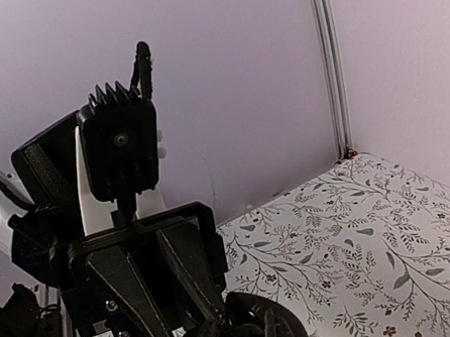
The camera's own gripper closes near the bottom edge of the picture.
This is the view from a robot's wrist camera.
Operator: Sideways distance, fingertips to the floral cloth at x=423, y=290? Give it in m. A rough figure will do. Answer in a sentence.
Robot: The arm's lateral step to align the jaws with the floral cloth is 0.26 m right.
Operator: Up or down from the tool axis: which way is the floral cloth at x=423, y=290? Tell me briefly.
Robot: The gripper should go down.
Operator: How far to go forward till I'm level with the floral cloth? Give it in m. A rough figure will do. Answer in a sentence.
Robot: Along the gripper's pointing direction, the floral cloth lies ahead of the fingertips by 0.23 m.
